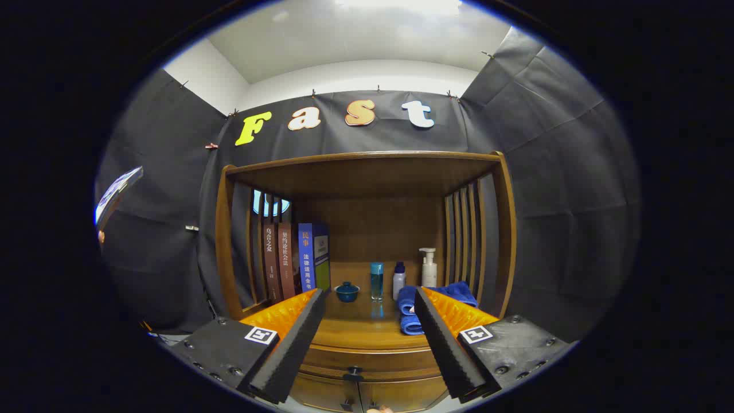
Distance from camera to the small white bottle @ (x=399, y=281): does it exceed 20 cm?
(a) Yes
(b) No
(a)

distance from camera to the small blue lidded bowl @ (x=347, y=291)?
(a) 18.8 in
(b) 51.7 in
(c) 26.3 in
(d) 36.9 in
(a)

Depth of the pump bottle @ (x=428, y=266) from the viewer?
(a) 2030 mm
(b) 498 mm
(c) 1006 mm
(b)

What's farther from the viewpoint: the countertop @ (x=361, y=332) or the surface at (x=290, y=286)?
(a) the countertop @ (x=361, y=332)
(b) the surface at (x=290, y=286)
(b)

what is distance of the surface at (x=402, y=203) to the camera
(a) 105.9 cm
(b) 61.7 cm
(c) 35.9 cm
(b)

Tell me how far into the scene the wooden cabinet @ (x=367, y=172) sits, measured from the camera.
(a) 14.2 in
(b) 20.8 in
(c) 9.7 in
(a)

